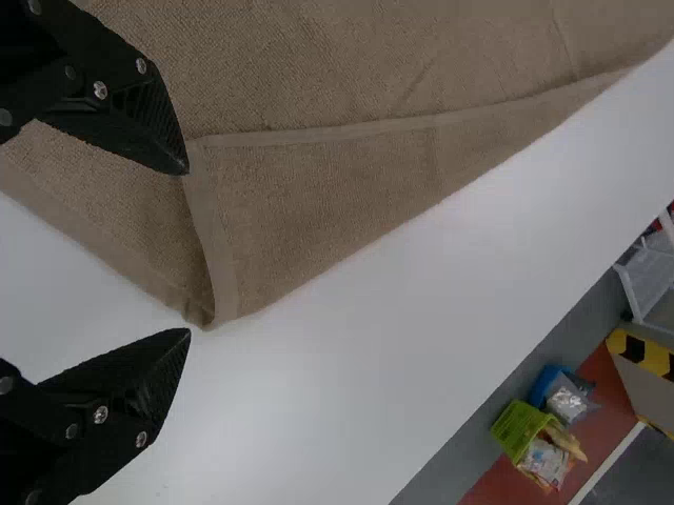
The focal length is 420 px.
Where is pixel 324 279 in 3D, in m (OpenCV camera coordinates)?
(-0.013, 0.023, 0.331)

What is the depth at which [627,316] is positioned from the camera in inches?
80.57

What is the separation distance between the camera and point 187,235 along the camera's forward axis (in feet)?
0.900

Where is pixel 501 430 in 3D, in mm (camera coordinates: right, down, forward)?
(692, 785, 1781)

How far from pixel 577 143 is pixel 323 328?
0.313 meters

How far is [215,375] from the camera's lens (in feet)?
1.025

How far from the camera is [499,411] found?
183.6 cm

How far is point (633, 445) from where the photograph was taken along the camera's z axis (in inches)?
99.17

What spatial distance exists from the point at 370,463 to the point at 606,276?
6.258 feet

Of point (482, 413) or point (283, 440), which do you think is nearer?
point (283, 440)

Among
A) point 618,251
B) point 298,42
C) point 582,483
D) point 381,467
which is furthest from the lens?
point 582,483

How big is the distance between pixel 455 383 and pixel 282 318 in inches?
8.38

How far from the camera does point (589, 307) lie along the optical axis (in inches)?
75.23

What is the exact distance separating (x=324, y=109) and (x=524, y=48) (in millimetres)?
192

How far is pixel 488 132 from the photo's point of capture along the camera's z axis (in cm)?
35.5

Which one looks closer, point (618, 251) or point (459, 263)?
point (459, 263)

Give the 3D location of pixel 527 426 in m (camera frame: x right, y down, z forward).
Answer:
(0.770, 0.737, 1.710)

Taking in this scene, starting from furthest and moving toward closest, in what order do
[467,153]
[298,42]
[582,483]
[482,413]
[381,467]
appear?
[582,483] > [482,413] > [381,467] > [467,153] > [298,42]

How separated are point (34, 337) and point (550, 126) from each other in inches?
17.31

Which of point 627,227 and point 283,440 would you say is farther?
point 627,227

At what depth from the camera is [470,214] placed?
14.87 inches

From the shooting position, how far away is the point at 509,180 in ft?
1.269

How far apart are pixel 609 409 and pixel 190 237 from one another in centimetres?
268.2
